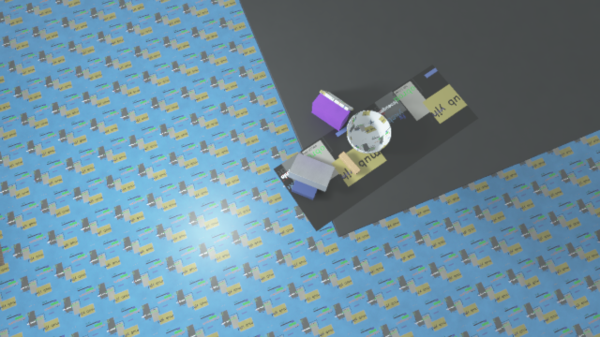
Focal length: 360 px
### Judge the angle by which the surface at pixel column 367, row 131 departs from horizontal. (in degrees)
0 deg

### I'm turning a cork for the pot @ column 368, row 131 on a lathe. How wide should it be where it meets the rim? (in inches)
5.1 in

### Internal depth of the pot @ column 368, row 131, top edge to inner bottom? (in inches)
2.5 in

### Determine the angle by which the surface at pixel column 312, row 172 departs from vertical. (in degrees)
62 deg

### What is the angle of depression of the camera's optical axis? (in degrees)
76 deg

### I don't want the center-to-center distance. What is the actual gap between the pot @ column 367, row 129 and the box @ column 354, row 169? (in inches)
1.2 in

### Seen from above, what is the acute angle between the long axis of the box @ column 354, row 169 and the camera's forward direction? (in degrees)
41 deg

